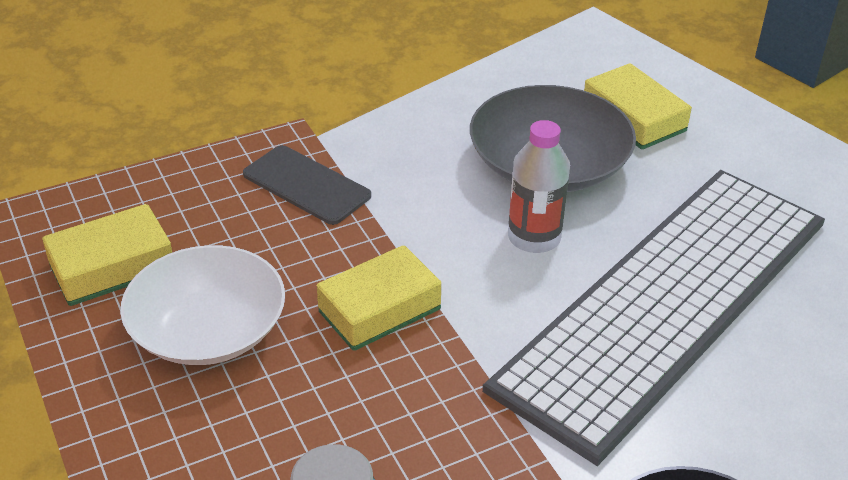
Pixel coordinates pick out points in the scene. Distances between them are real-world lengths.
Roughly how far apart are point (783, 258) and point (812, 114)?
57.94 inches

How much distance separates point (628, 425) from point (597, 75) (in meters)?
0.53

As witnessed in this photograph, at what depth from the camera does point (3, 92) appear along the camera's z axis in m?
2.57

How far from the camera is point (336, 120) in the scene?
2510mm

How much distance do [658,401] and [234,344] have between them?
40.6 centimetres

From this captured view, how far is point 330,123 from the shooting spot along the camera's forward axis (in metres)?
2.50

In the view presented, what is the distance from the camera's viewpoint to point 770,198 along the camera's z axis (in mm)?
1264

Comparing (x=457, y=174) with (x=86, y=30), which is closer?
(x=457, y=174)

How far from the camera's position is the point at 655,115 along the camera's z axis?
1.35m

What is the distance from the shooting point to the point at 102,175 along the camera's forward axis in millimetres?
1306

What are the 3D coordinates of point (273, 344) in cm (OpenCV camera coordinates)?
(-14.6, 10.2, 111.3)

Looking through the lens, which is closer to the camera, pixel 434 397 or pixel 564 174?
pixel 434 397

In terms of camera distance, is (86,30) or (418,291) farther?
(86,30)

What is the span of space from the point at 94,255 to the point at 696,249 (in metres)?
0.62

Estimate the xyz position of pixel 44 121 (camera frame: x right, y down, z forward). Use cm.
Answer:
(-82.7, -25.8, 249.3)

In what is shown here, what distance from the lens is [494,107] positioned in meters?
1.35

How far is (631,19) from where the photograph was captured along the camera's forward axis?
284.6cm
